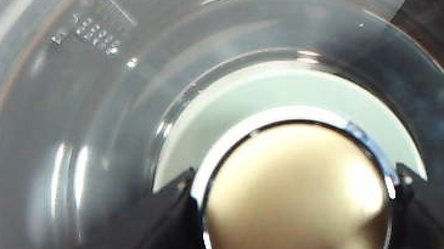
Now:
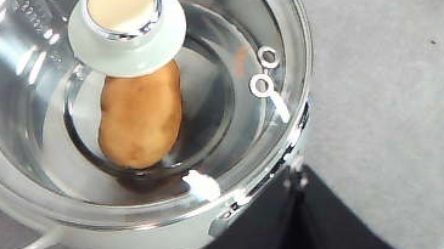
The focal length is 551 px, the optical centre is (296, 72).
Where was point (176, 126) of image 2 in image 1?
out of view
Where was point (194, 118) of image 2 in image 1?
hidden
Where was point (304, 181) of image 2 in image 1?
on the gripper
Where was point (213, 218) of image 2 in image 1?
out of view
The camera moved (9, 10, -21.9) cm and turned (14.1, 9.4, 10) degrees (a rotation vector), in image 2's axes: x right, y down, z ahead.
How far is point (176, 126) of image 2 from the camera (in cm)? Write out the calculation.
In image 1: out of view, so can't triangulate
Depth by eye ≈ 41.4 cm
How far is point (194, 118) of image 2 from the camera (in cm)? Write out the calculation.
In image 1: hidden, so can't triangulate
Depth by eye ≈ 48.6 cm
